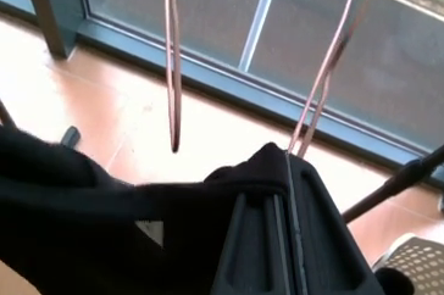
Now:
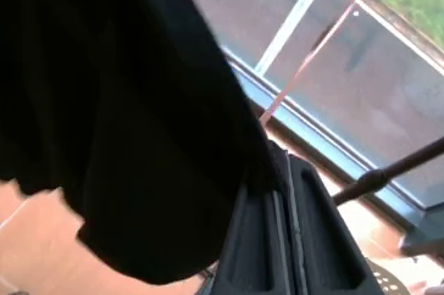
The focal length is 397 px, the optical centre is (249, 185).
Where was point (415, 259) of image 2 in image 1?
out of view
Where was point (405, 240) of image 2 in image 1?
out of view
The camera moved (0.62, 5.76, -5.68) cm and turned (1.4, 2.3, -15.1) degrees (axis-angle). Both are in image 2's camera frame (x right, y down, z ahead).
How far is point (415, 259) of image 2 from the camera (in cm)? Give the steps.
Match in image 1: out of view, so can't triangulate
Depth ≈ 155.1 cm
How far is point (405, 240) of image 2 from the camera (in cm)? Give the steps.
Match in image 1: out of view, so can't triangulate
Depth ≈ 154.3 cm
